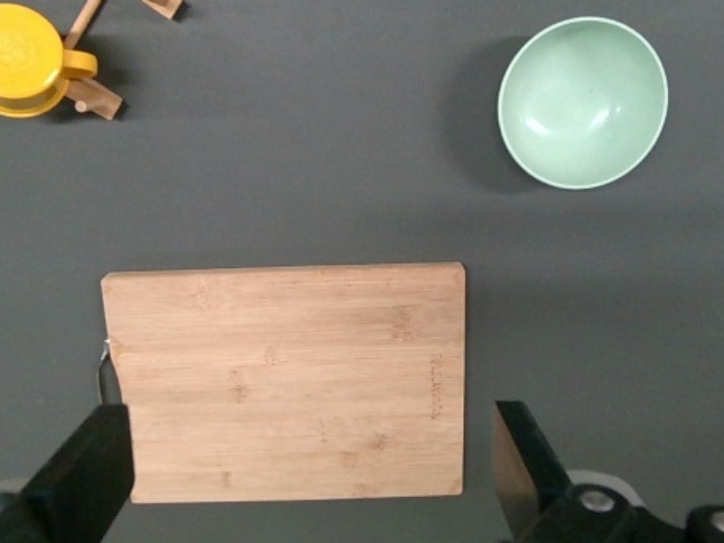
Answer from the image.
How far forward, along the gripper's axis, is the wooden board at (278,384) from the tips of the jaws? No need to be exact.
About 41 centimeters.
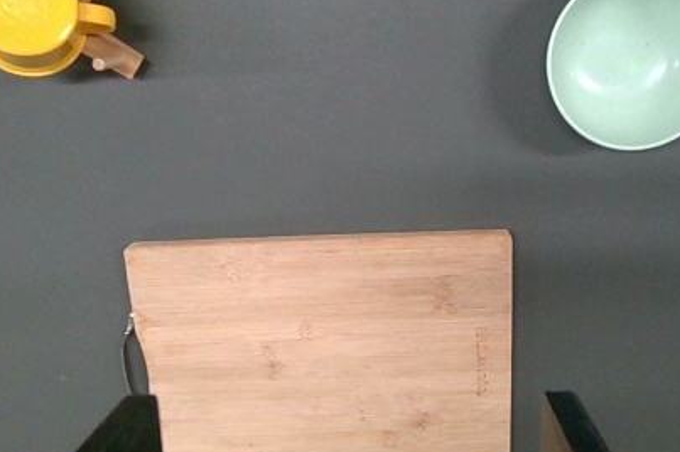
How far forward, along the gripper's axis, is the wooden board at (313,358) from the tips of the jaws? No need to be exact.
About 41 centimeters.
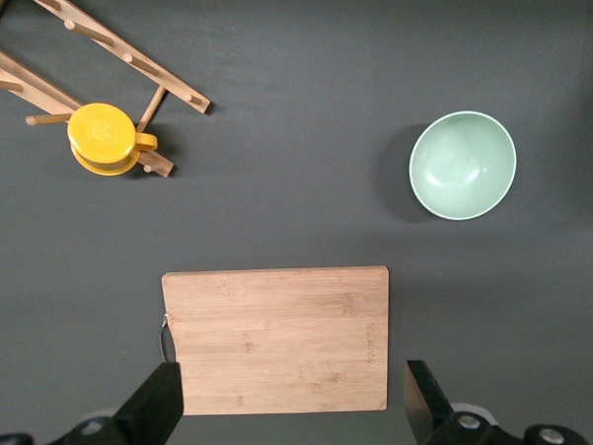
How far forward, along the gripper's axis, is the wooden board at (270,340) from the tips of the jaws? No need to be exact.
About 41 centimeters.
